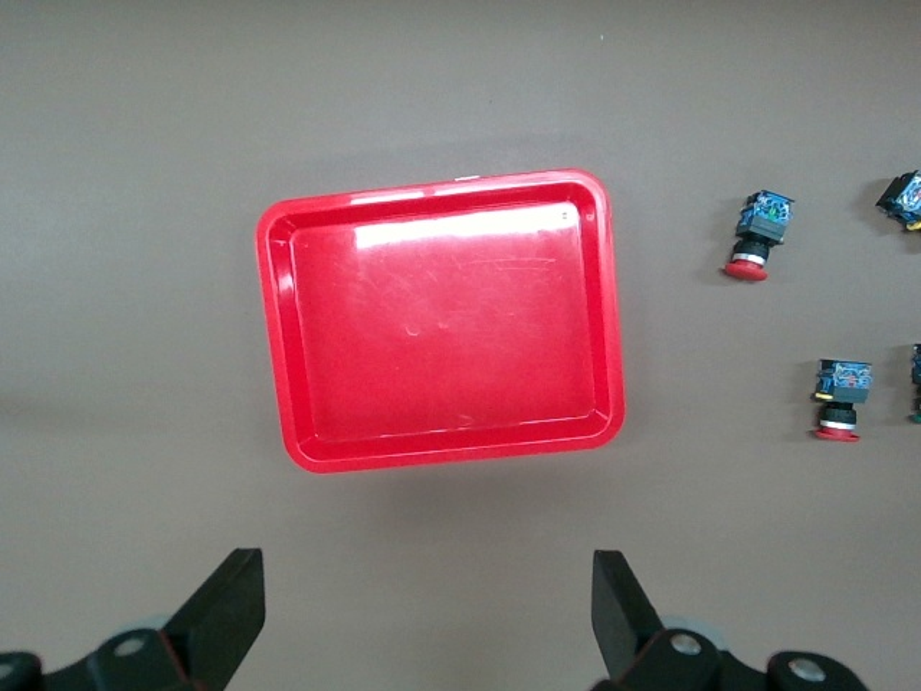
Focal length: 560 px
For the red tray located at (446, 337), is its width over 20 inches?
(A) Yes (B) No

B

